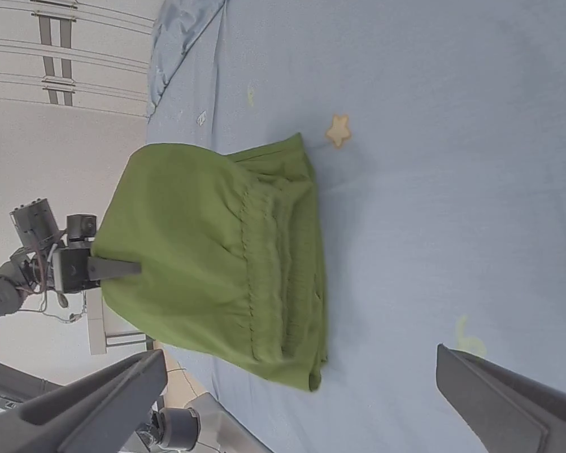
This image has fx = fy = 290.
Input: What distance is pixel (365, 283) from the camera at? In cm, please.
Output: The camera is 26.2 cm from pixel (365, 283).
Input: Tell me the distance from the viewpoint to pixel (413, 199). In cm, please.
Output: Depth: 22.3 cm.
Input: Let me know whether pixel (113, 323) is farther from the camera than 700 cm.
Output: no
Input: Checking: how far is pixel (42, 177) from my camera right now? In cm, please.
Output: Somewhere near 217.3 cm.
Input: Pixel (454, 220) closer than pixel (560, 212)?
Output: no
